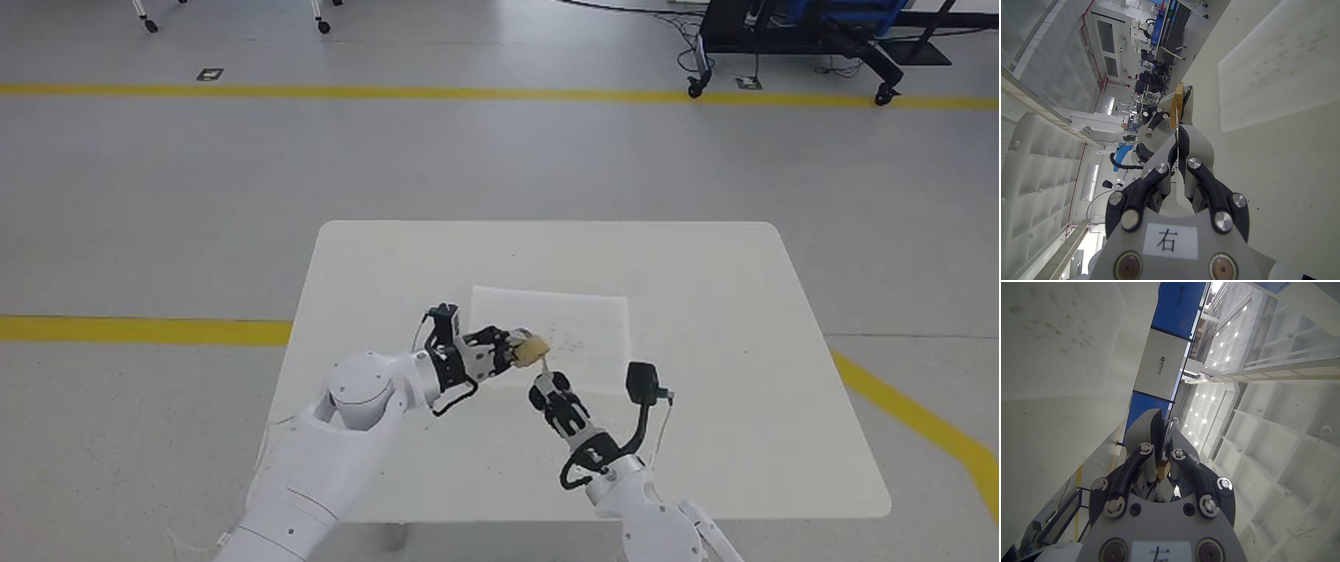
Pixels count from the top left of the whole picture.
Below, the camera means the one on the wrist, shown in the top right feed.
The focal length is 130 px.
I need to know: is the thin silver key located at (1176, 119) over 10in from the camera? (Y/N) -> N.
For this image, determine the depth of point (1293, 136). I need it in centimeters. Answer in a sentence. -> The camera sees point (1293, 136) at a depth of 16.6cm.
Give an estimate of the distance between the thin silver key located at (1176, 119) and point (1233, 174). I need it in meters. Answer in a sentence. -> The distance separating the thin silver key located at (1176, 119) and point (1233, 174) is roughly 0.193m.
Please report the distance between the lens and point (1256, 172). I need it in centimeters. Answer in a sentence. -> From the viewpoint of this photo, point (1256, 172) is 21.2cm away.
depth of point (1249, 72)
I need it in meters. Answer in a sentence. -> From the lens, point (1249, 72) is about 0.247m away.
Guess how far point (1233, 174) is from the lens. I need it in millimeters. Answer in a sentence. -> Seen from the camera, point (1233, 174) lies at a depth of 257mm.
